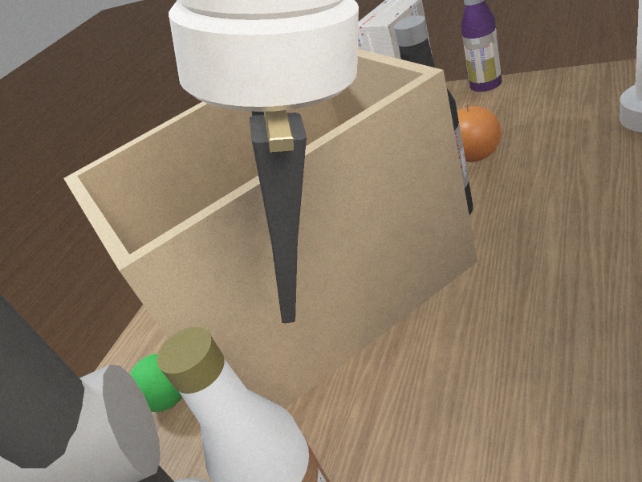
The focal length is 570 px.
Prompt: Less than 700 mm from the camera: is that where the bottle seen at (235, 417) is?
Response: yes

Prompt: The spot at (7, 460) or the spot at (240, 55): which one is farther away from the camera?
Response: spot at (7, 460)

Prompt: How far is the spot at (7, 460) to the bottle seen at (235, 417)? [mm]
Response: 132

